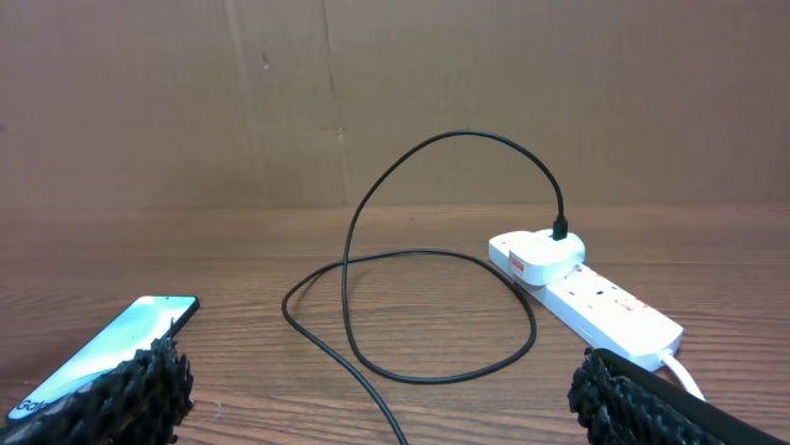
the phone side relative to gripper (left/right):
left
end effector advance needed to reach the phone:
24.5 cm
